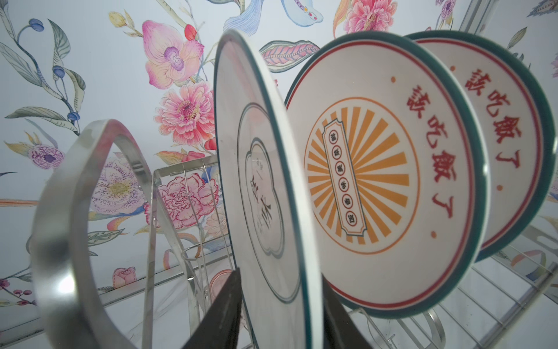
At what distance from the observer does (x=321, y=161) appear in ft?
0.664

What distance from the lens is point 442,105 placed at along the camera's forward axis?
9.6 centimetres

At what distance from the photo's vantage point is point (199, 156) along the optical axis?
409 mm

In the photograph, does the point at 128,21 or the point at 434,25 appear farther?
the point at 434,25

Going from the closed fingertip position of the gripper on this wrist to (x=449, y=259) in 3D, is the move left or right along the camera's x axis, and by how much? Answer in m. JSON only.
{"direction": "right", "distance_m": 0.087}

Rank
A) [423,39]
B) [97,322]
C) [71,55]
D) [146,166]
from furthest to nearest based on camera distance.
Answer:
[71,55] → [146,166] → [423,39] → [97,322]

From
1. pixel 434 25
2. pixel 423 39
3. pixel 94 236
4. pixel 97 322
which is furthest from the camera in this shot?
pixel 434 25

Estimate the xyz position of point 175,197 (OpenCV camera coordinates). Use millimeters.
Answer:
(-221, 57, 430)

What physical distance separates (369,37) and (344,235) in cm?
14.6

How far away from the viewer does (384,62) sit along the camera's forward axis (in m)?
0.123

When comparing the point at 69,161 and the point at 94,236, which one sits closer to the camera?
the point at 69,161

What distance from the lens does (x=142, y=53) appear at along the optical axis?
29.1 cm

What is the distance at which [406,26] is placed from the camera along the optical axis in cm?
45.6

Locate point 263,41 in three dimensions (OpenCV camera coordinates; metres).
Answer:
(-0.023, -0.215, 0.352)

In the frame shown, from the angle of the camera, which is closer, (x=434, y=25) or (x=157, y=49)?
(x=157, y=49)

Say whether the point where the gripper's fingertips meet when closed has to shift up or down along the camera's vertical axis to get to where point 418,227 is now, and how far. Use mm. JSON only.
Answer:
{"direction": "up", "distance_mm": 18}

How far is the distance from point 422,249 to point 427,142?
58mm

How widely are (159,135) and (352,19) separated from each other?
0.434 m

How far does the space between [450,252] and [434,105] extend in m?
0.070

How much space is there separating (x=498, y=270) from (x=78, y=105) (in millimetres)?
919

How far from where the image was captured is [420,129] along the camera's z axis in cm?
11.3

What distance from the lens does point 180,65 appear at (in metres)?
0.318

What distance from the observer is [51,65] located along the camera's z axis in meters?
0.257

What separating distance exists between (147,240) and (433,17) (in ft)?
2.734

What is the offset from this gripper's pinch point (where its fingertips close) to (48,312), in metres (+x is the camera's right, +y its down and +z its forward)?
(-0.078, -0.005, -0.027)

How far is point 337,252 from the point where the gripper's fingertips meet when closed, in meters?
0.112

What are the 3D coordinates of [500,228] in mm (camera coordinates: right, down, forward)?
(149, 37, 130)
